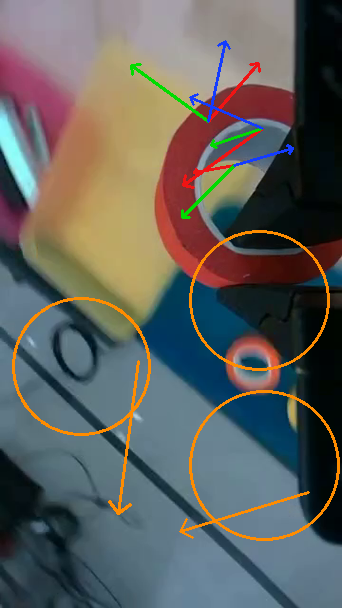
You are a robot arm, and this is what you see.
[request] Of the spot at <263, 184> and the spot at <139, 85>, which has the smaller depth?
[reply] the spot at <263, 184>
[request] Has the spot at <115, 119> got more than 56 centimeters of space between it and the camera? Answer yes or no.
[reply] no
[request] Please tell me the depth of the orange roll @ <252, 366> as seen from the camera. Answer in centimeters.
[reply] 36 centimeters
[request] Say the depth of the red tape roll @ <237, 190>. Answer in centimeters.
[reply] 34 centimeters
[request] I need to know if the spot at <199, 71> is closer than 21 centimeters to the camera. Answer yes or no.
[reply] no
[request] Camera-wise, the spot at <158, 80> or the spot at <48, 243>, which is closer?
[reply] the spot at <158, 80>
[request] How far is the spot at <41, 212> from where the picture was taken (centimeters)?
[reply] 38 centimeters
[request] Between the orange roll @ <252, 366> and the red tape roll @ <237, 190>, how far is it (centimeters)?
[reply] 20 centimeters
